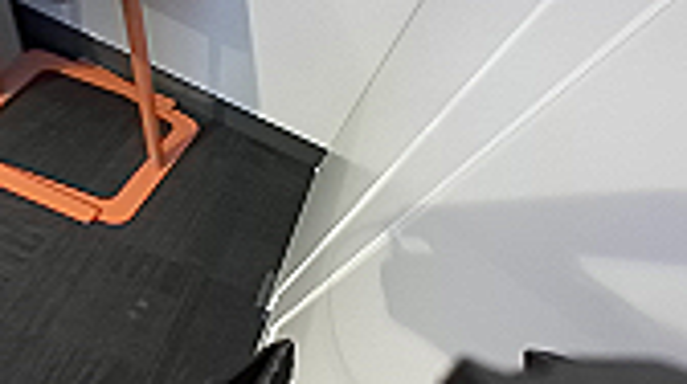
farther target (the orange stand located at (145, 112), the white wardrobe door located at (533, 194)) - the orange stand
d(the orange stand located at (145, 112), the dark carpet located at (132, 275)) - 15.3 inches
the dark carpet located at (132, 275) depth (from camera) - 34.6 inches
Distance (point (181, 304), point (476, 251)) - 31.8 inches
